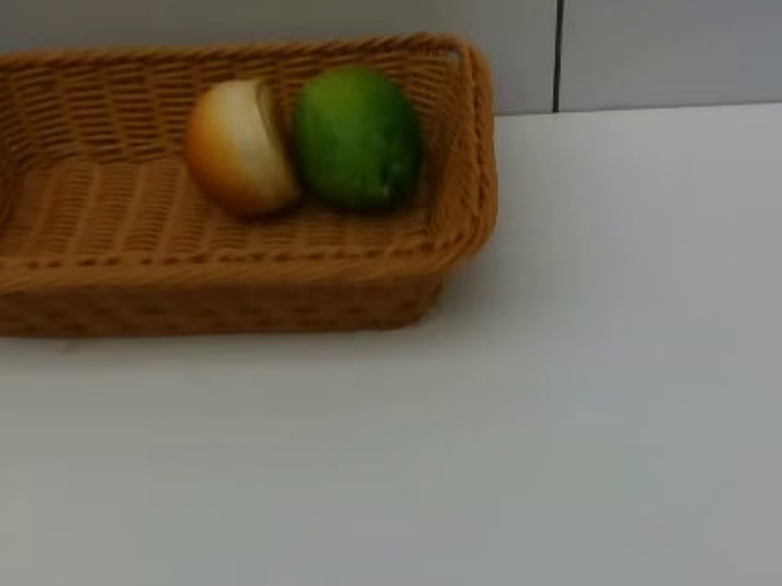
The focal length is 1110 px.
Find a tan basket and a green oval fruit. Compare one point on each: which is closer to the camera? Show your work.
Tan basket: pixel (41, 207), depth ≈ 60.9 cm
Green oval fruit: pixel (356, 128), depth ≈ 54.7 cm
Comparison: 54.7 < 60.9
Closer to the camera: green oval fruit
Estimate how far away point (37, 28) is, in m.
0.63
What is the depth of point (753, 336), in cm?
51.8
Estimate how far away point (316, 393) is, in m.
0.52
